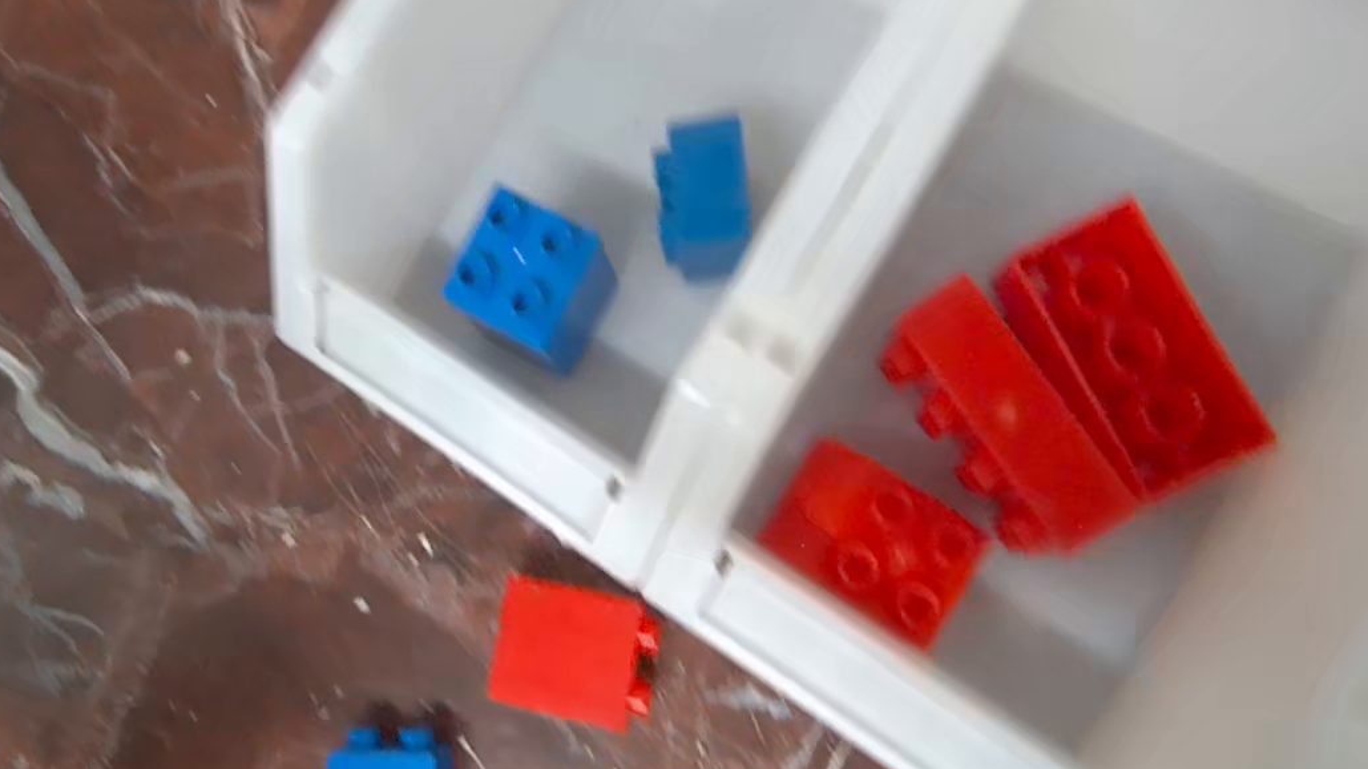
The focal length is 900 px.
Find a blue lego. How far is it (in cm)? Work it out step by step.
Location: (533, 281)
Opposite edges: (502, 338), (567, 219)
Size in pixels = √((567 - 502)² + (338 - 219)²) = 136 px
Actual size ≈ 3.3 cm
Depth = focal length × actual size / size in pixels = 900 × 3.3 / 136 = 21.8 cm
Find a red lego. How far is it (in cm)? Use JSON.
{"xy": [852, 530], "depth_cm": 22.4}
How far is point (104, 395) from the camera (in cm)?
29.8
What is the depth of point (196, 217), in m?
0.302
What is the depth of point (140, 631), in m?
0.283
